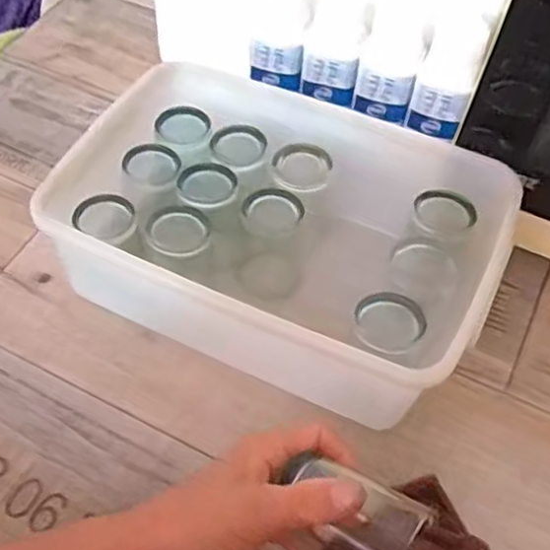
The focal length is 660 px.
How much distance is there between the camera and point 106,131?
1.671 feet

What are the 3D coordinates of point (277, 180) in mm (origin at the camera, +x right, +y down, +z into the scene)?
(1, -73, 530)

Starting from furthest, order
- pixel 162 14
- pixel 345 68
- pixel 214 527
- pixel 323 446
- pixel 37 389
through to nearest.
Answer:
pixel 162 14 → pixel 345 68 → pixel 37 389 → pixel 323 446 → pixel 214 527

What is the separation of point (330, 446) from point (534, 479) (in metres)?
0.197

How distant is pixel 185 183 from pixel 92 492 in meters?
0.239

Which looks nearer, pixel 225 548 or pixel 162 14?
pixel 225 548

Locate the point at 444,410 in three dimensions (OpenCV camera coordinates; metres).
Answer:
(0.123, 0.101, 0.490)

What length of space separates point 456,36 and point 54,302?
37.7 centimetres

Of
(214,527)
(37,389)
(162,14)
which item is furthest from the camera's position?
(162,14)

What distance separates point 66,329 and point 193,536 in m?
0.249

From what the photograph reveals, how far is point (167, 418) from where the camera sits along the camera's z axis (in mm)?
471

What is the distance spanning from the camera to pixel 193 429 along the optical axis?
47.0 centimetres

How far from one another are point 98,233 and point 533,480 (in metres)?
0.356

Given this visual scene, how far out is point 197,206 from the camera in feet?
1.636

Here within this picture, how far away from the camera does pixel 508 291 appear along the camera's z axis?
21.75 inches

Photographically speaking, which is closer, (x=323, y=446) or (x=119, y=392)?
(x=323, y=446)

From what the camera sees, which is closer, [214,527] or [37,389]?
[214,527]

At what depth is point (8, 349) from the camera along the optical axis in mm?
484

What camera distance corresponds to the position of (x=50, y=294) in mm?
523

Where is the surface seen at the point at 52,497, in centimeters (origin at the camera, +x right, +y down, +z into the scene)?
(-14.9, 14.9, 41.6)

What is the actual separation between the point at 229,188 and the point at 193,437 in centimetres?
19.1

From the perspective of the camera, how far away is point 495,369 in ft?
1.687

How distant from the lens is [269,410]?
488 millimetres
